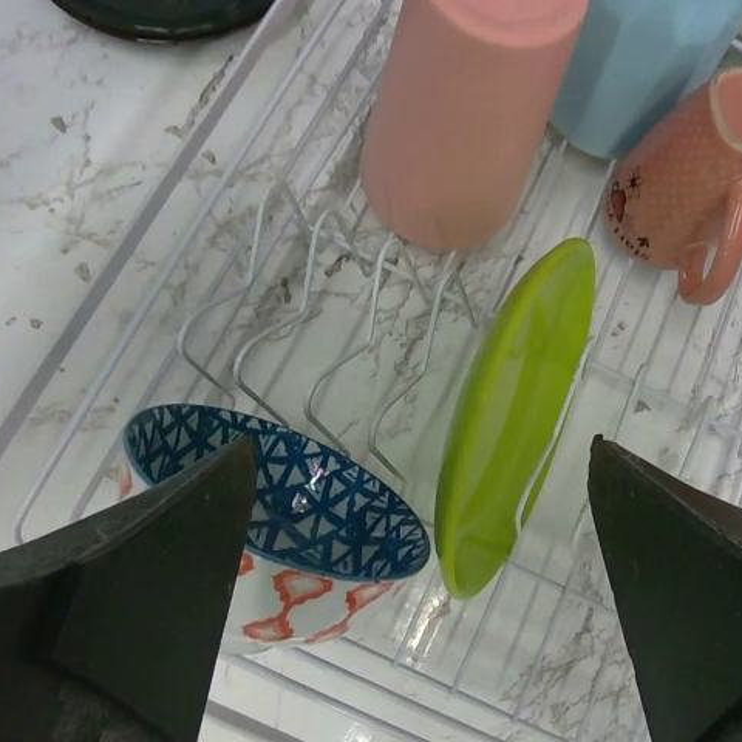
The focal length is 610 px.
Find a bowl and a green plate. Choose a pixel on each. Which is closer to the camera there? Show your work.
Bowl: at (333, 537), depth ≈ 26.4 cm
Green plate: at (515, 390), depth ≈ 21.8 cm
Comparison: 21.8 < 26.4
Closer: green plate
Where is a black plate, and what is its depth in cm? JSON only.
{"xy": [161, 27], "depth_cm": 31.6}
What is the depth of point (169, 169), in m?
0.322
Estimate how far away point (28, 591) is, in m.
0.066
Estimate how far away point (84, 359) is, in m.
0.297
